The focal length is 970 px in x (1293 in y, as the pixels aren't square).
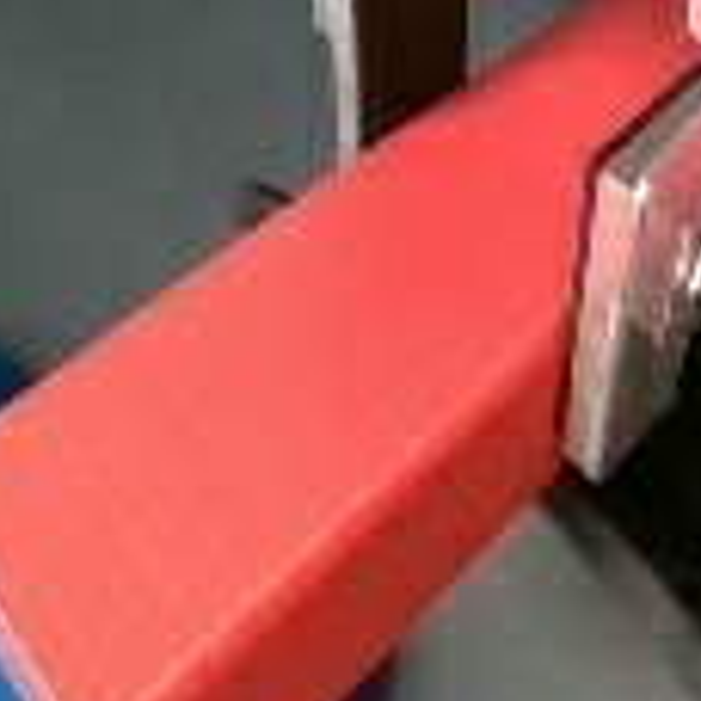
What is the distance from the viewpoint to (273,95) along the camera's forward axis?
288 mm

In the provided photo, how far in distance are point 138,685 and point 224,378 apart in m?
0.04

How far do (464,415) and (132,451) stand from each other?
0.137 ft

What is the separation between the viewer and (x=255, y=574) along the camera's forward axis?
110mm

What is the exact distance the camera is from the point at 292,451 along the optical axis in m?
0.12

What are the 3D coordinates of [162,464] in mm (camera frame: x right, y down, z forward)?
(-23, 11, 120)

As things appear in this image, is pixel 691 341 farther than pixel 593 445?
Yes

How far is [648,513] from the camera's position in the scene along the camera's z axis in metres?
0.17

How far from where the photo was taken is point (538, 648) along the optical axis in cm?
21.8

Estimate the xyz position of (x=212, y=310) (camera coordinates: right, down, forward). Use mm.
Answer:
(-19, -4, 136)

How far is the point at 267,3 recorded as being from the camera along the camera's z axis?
0.960ft

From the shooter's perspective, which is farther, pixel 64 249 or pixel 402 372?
pixel 64 249

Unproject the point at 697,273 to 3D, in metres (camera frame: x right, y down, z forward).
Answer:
(0.043, -0.007, 0.117)

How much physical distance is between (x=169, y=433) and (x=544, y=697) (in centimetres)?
12.6

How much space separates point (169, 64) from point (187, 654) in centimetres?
23.6

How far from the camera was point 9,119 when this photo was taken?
37.0 cm

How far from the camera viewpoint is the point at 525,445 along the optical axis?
0.14m

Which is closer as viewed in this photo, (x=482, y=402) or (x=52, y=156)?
(x=482, y=402)

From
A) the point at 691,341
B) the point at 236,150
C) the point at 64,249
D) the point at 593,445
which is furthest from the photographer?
the point at 64,249

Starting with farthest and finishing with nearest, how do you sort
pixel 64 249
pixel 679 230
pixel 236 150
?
pixel 64 249 → pixel 236 150 → pixel 679 230

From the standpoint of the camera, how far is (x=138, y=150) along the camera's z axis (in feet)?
1.06

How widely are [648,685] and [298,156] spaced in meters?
0.15
